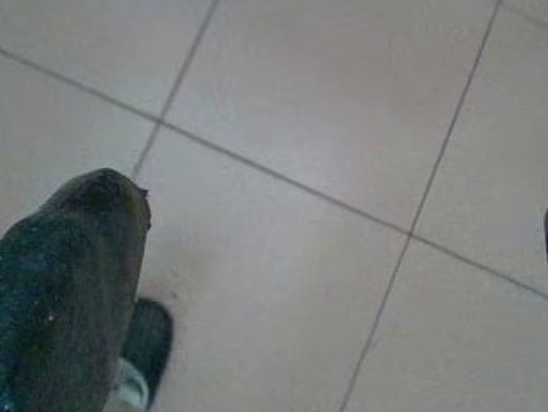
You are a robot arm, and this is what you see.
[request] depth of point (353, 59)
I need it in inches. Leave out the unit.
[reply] 28.3
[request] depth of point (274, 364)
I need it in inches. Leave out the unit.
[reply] 27.0
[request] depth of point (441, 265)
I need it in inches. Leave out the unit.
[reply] 28.8
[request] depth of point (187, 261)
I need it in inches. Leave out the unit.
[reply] 26.5
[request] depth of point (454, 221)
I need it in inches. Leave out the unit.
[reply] 28.7
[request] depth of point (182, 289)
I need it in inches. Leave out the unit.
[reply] 26.4
